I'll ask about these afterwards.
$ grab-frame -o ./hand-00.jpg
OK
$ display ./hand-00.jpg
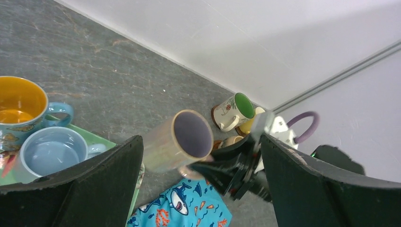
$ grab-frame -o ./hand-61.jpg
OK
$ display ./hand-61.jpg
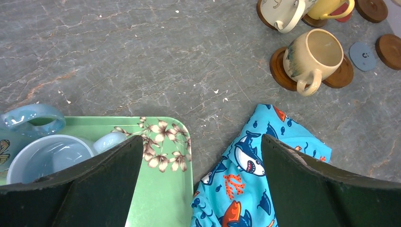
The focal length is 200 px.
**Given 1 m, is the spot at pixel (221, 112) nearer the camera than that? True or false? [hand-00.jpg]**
True

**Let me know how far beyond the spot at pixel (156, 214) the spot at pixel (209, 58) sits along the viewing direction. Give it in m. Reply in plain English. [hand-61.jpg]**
Depth difference is 0.108 m.

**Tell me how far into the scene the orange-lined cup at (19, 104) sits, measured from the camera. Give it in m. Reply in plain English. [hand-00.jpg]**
Close to 0.357 m.

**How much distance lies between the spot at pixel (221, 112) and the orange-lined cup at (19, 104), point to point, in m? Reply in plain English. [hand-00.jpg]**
Somewhere around 0.534 m.

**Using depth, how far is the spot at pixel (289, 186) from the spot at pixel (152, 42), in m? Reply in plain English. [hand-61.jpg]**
Straight line: 0.391 m.

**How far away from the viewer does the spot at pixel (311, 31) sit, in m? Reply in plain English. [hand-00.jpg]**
Approximately 0.719 m.

